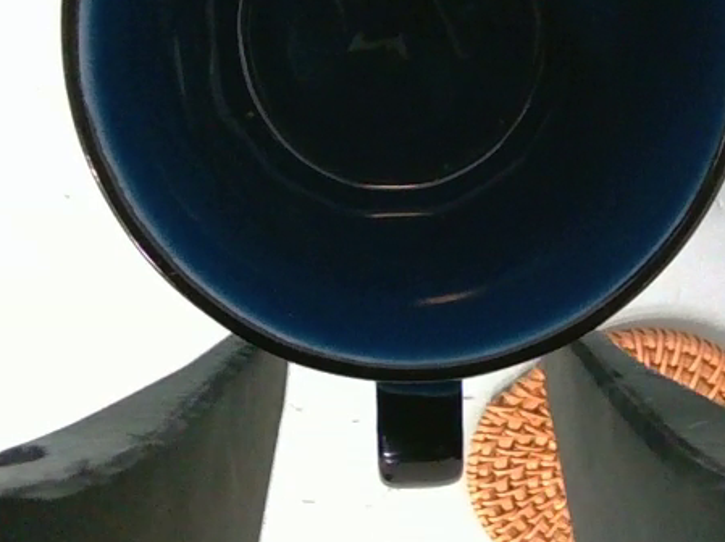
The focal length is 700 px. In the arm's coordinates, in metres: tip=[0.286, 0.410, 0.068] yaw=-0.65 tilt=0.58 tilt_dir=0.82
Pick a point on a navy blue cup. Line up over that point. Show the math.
Navy blue cup: at (409, 47)
Where the gripper would land: (415, 322)
Offset right in the picture ≈ 0.000 m
Offset up in the picture ≈ 0.056 m
Picture right, in the arm's axes = (cos(yaw), sin(yaw)) = (cos(-0.65), sin(-0.65)) = (0.796, -0.605)
Picture up, in the arm's axes = (-sin(yaw), cos(yaw)) = (0.605, 0.796)
Move = offset right × picture right + offset up × picture up = 0.000 × (0.796, -0.605) + 0.056 × (0.605, 0.796) = (0.034, 0.045) m
Goal = tip + move = (0.286, 0.410) + (0.034, 0.045) = (0.320, 0.455) m
Distance to move = √(0.034² + 0.045²) = 0.056 m
Lined up before moving (within 0.02 m)? 0.056 ≥ 0.02, so no
